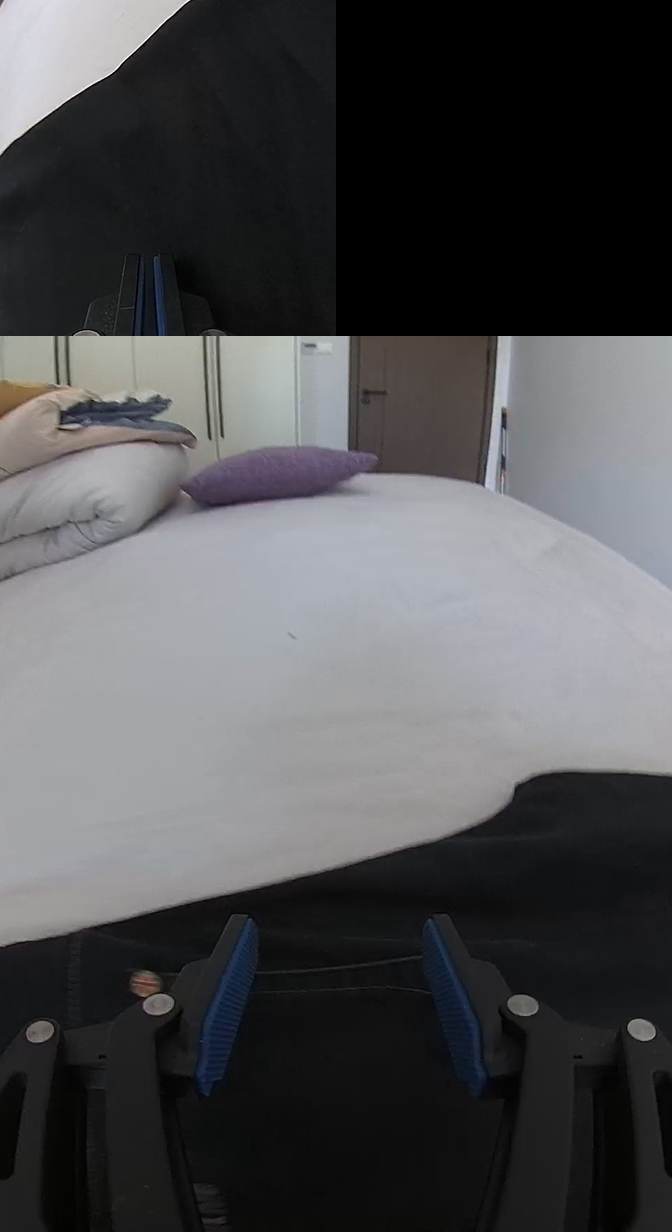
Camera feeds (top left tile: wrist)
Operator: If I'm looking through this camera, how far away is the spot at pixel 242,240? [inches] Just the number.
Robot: 4.5
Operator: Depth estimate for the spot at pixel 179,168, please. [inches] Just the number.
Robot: 5.6
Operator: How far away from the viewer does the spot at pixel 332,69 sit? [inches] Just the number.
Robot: 4.3
